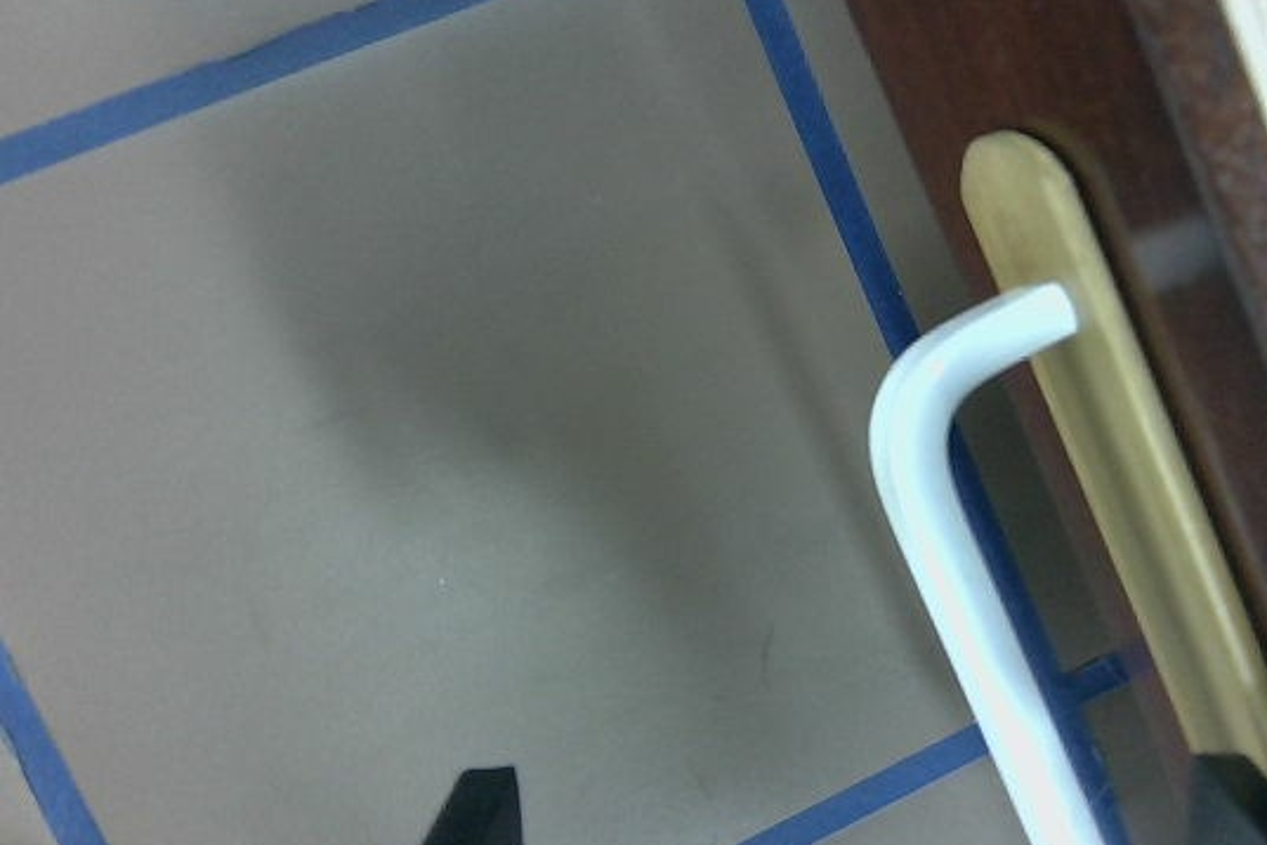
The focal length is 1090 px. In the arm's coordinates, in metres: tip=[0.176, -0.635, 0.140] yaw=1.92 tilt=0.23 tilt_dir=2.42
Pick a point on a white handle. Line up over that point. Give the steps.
White handle: pixel (1008, 329)
Spot straight below the gripper: (712, 606)
Offset right in the image ~ 0.018 m
Offset up in the image ~ 0.066 m
Image right, in the arm's axes = (cos(yaw), sin(yaw)) = (cos(1.92), sin(1.92)) = (-0.342, 0.940)
Image up, in the arm's axes = (-sin(yaw), cos(yaw)) = (-0.940, -0.342)
Move = offset right * image right + offset up * image up = 0.018 * (-0.342, 0.940) + 0.066 * (-0.940, -0.342) = (-0.068, -0.006) m
Goal = tip + move = (0.176, -0.635) + (-0.068, -0.006) = (0.108, -0.641) m
Length of the move = sqrt((-0.068)**2 + (-0.006)**2) = 0.068 m
Already lined up (within 0.02 m)? 0.068 >= 0.02, so no
